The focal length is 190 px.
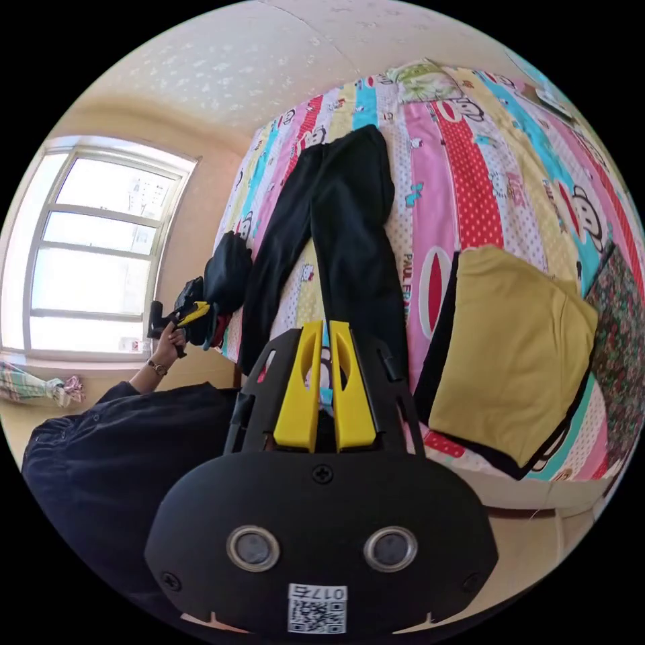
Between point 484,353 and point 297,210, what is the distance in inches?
26.88

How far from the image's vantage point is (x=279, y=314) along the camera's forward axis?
2.104 ft

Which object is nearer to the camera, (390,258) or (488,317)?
(488,317)

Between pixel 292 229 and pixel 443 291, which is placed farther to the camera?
pixel 292 229

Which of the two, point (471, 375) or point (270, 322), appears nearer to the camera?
point (471, 375)

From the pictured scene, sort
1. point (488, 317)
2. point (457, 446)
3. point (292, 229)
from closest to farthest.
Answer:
point (488, 317), point (457, 446), point (292, 229)

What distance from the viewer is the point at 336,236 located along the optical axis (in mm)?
499

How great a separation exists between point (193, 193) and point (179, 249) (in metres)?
0.514

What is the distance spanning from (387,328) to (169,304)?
171.8cm

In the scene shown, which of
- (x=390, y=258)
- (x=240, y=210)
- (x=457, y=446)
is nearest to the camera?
(x=457, y=446)

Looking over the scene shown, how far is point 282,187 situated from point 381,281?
667mm

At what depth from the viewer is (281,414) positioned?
67mm

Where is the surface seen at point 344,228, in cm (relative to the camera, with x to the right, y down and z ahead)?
(6.1, -28.7, 47.9)

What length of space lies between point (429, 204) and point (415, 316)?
11.26 inches

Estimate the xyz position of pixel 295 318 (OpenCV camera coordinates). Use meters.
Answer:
(-0.087, -0.040, 0.593)

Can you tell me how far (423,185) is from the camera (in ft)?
1.187

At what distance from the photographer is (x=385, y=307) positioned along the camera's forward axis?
0.424 meters

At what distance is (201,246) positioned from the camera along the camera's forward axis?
1343 millimetres

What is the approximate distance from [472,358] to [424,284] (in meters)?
0.209

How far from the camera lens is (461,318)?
0.242m

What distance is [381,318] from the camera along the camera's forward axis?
0.430 meters

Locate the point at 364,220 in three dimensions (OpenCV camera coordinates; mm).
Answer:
(108, -283, 430)

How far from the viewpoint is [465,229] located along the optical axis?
0.311 meters
